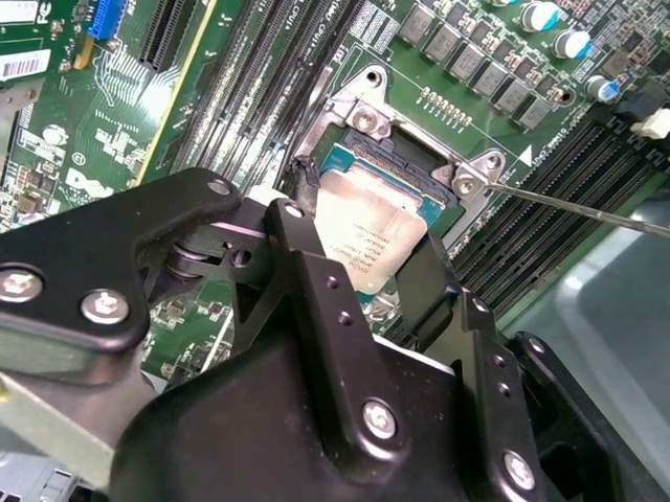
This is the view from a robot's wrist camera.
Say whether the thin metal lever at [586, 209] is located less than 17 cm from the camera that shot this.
yes
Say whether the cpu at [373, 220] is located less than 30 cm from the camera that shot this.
yes
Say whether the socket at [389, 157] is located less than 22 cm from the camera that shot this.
yes
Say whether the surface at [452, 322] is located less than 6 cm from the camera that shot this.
no
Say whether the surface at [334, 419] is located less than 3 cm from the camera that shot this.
no
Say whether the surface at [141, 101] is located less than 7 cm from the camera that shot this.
no
